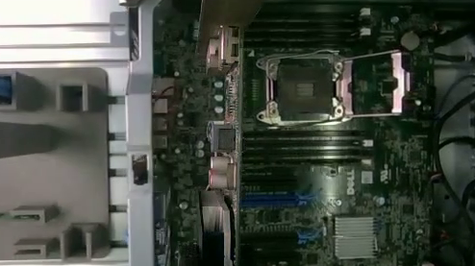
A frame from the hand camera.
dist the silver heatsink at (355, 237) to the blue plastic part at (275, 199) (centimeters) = 9.5
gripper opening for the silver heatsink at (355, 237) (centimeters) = 4.4
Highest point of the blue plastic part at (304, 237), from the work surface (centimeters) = 2.2
